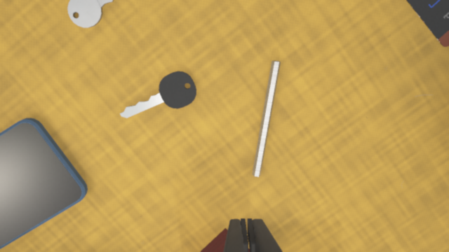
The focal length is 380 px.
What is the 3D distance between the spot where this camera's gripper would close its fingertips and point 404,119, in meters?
0.162

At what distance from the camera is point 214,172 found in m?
0.279

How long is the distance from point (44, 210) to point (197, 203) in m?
0.109

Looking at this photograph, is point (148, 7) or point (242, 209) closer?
point (148, 7)

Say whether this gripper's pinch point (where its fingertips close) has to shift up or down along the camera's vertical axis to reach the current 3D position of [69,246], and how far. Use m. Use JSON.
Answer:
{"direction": "down", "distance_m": 0.047}

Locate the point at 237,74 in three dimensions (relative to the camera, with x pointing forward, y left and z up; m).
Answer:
(0.263, -0.009, 0.035)

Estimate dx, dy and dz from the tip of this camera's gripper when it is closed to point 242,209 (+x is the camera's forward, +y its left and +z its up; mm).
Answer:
(112, -4, -18)

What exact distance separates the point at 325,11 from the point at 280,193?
0.435 ft

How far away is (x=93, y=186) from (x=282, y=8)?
0.183 meters

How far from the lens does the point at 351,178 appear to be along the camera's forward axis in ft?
0.928

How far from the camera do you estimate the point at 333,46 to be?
26.0cm

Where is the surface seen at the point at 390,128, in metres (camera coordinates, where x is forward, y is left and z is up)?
(0.275, -0.120, -0.002)

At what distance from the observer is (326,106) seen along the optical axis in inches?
10.61

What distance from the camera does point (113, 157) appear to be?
10.81 inches

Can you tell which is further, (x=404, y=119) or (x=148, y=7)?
(x=404, y=119)

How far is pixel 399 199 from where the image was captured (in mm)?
288

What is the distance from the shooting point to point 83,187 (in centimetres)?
27.2

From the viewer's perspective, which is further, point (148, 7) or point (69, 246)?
point (69, 246)

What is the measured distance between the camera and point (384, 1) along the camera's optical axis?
254 millimetres

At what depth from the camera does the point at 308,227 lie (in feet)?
0.956

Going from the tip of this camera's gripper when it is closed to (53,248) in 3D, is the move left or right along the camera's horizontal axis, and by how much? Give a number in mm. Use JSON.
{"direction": "left", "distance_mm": 139}

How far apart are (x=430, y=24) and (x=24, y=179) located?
29.9 centimetres

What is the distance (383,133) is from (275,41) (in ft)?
0.338

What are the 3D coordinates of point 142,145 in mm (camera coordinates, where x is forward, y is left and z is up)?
(273, 59, -14)

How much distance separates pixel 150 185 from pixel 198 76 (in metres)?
0.088
